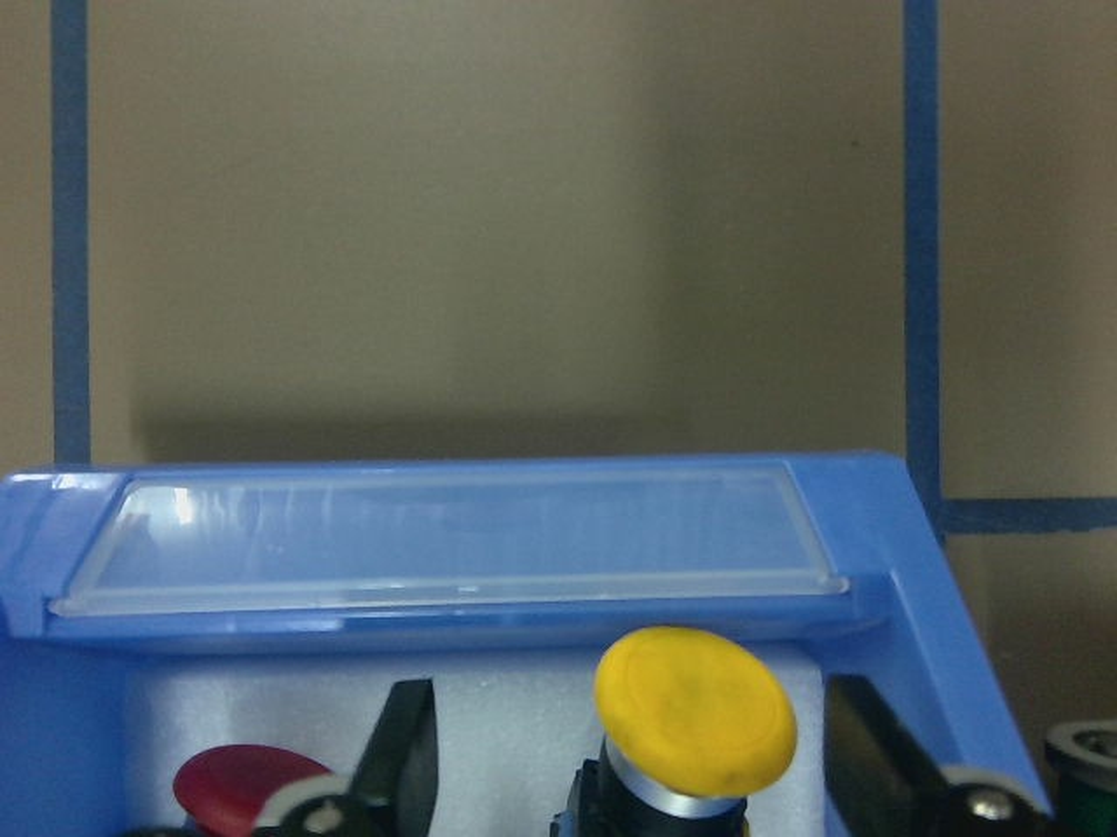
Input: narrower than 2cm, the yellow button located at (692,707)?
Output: no
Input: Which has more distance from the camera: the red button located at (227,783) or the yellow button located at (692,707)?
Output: the red button
